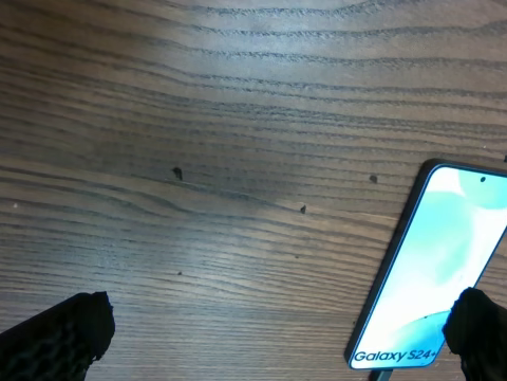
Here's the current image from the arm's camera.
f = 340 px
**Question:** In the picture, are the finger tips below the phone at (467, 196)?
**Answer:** Yes.

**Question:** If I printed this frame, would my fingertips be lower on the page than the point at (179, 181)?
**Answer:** Yes.

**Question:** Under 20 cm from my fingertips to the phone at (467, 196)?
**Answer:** Yes.

